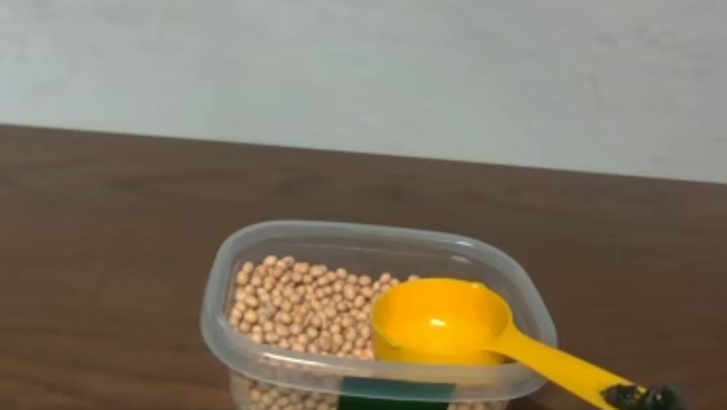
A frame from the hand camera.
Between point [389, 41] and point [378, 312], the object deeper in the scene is point [389, 41].
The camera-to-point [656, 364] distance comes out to 398 mm.
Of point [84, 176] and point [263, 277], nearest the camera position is point [263, 277].
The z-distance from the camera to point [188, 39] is 564 mm.
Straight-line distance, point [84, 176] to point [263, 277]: 270 mm.
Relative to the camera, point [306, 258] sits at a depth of 341 mm.
